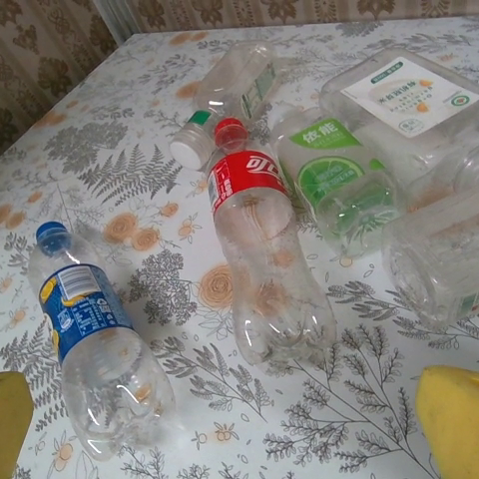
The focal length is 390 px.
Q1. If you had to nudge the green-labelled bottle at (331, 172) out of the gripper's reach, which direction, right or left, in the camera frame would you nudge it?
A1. Right.

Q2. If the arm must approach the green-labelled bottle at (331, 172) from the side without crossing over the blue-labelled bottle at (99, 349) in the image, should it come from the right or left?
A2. Right.

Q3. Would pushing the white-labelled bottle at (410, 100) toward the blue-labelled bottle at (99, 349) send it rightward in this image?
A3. No.

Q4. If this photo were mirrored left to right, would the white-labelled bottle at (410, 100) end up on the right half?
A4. No.

